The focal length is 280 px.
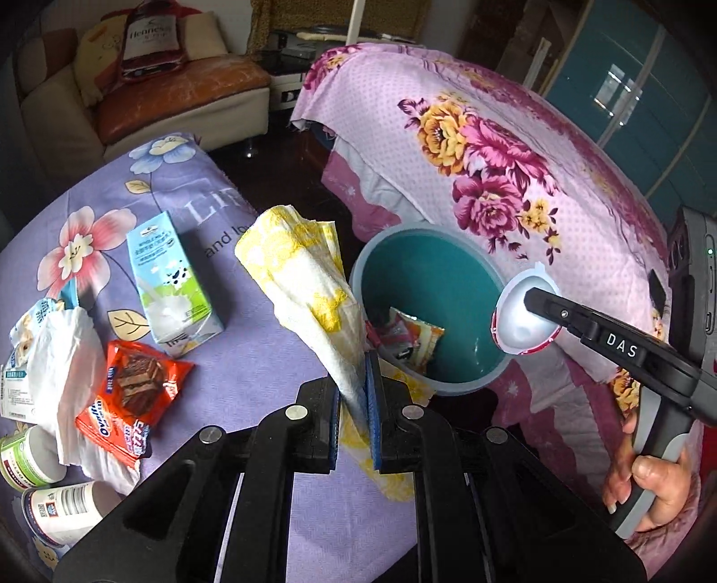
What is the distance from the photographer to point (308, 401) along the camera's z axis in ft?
0.287

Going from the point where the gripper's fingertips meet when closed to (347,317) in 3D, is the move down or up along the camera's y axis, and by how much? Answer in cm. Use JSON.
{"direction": "up", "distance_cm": 2.5}

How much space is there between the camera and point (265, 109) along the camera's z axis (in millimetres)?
845

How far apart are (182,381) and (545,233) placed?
18.26 inches

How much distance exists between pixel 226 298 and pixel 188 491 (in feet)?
0.610

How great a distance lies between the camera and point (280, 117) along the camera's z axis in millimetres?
1152

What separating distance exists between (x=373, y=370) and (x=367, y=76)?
1.843 feet

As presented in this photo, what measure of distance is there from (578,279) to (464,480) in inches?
16.09

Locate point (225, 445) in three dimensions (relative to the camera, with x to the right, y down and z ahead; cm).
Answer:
(-3.5, 4.3, 6.3)

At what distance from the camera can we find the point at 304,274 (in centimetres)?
10.5

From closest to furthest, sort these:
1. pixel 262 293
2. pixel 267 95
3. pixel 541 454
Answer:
pixel 262 293 < pixel 541 454 < pixel 267 95

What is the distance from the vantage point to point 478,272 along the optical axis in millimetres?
384

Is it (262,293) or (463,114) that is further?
(463,114)

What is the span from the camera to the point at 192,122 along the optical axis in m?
0.676

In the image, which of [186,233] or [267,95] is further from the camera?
[267,95]

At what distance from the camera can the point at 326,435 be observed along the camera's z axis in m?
0.072

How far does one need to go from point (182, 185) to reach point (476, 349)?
18.55 inches

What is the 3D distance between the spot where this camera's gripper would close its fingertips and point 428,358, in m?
0.351

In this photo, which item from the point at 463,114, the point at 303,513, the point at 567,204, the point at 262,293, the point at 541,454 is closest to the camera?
the point at 303,513

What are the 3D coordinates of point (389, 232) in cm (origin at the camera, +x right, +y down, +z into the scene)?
(5.2, -7.8, 35.1)

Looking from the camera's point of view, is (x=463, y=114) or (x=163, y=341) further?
(x=463, y=114)

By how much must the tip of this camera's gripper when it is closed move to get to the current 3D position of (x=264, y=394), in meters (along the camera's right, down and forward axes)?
(-0.062, 0.040, 0.052)

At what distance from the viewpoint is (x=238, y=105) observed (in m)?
0.747

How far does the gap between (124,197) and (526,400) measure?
752 mm

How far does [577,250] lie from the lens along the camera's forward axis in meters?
0.296

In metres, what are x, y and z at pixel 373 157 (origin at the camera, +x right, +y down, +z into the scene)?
(0.046, -0.269, 0.506)

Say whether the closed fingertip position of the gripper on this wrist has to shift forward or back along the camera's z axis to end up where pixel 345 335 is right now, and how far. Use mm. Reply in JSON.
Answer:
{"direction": "back", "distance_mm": 23}
